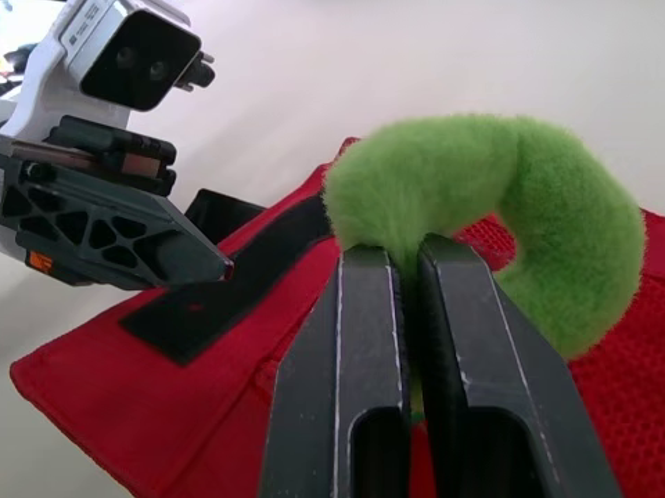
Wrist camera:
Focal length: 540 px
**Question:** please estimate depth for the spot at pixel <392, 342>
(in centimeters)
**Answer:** 6.6 cm

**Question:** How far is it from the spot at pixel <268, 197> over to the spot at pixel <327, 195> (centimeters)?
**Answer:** 19.8 cm

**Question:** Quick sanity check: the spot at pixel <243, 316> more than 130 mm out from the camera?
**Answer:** Yes

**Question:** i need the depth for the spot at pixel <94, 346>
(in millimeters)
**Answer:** 159 mm

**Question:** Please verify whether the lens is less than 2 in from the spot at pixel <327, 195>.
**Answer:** No

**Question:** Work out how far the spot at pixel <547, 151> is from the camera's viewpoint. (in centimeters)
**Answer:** 10.1 cm

